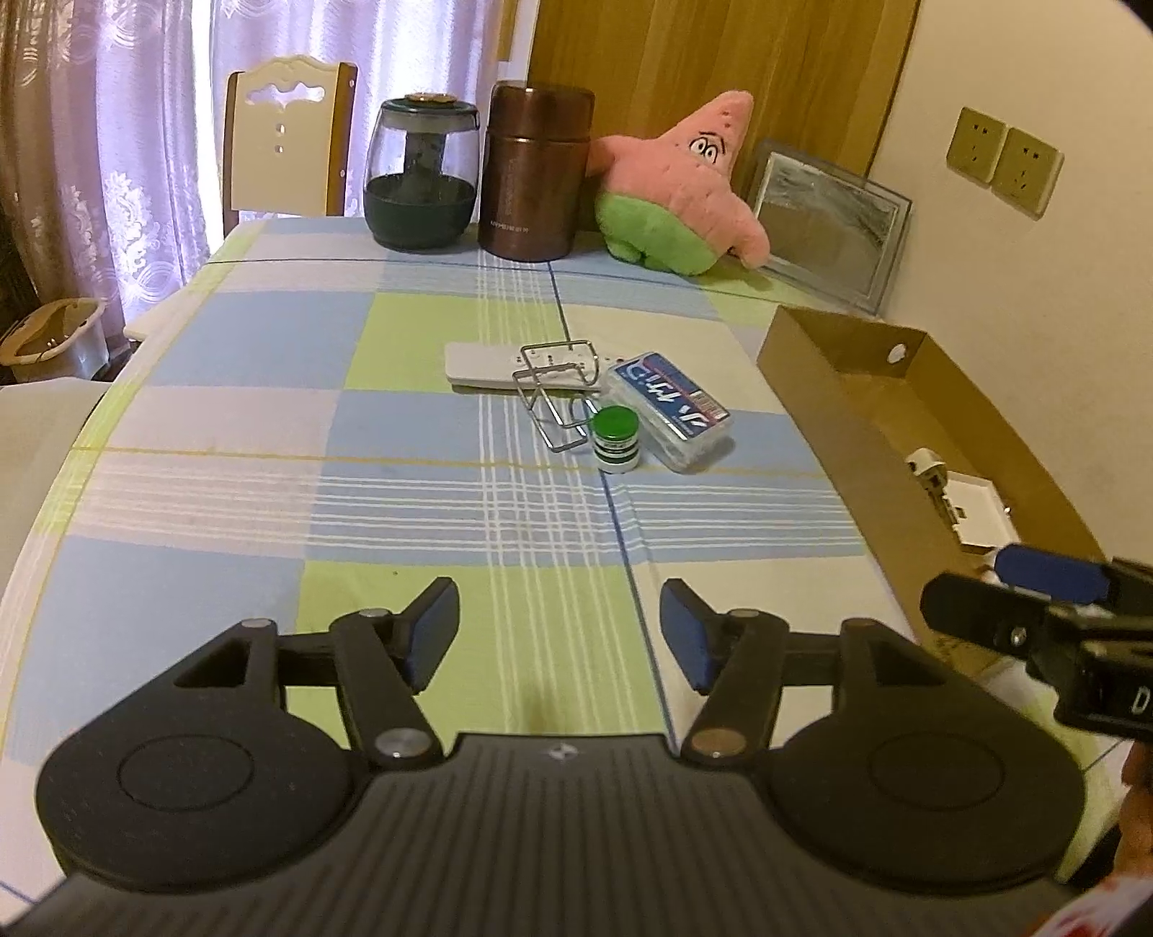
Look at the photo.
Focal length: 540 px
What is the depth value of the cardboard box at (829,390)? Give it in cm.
roughly 36.4 centimetres
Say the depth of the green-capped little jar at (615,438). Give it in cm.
roughly 32.7 centimetres
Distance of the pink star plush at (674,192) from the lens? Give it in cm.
roughly 50.1 centimetres
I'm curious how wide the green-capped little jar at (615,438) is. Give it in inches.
roughly 1.2 inches
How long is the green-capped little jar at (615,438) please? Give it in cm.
roughly 4.4 centimetres
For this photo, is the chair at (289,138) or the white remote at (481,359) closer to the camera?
the white remote
